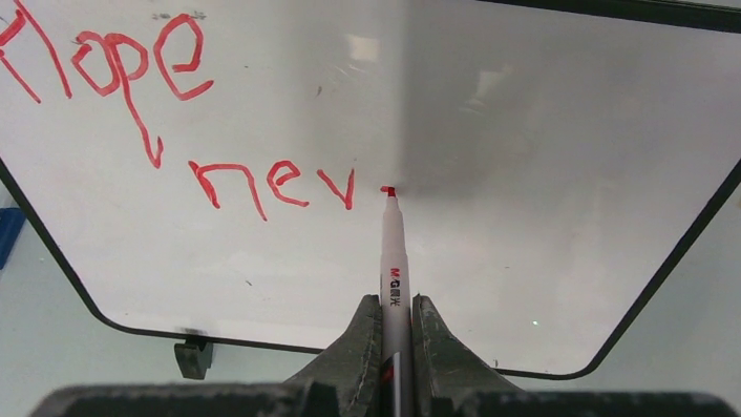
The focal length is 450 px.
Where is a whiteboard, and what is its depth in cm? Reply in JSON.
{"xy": [594, 147], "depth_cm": 16.5}
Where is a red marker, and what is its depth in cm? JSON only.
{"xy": [392, 257], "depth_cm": 15.5}
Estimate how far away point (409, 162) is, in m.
0.177
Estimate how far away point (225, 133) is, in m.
0.174
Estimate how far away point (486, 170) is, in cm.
17.7
